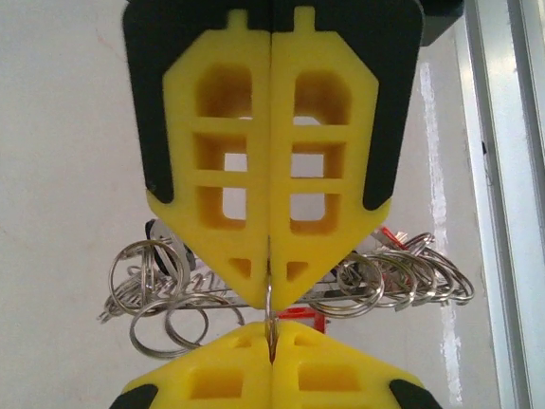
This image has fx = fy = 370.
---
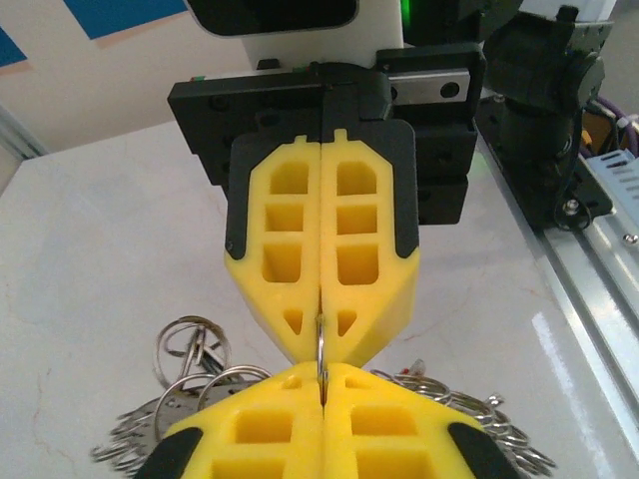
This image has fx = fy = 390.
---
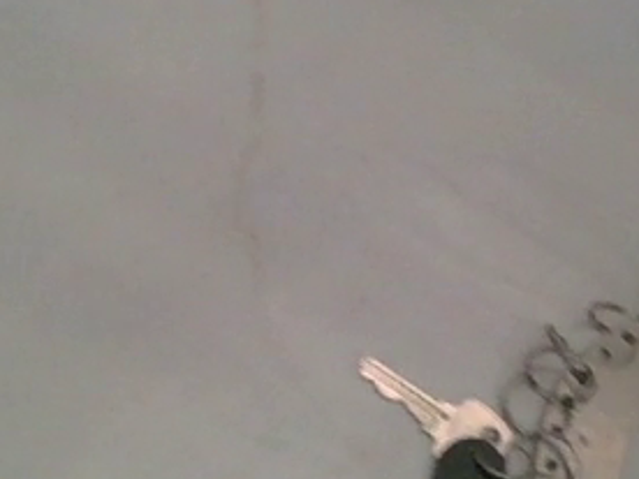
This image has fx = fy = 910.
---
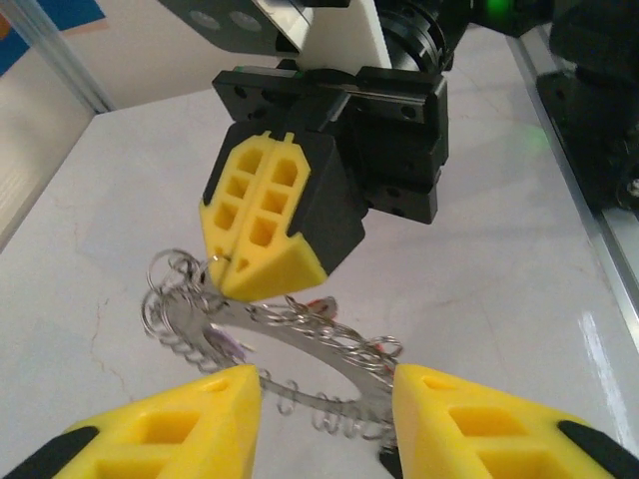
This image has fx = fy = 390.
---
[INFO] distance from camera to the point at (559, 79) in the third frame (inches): 13.9
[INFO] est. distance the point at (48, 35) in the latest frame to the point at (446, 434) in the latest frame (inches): 33.7
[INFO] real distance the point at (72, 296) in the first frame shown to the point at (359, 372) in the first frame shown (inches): 10.2
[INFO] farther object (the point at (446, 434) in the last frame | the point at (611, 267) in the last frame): point at (611, 267) in the last frame
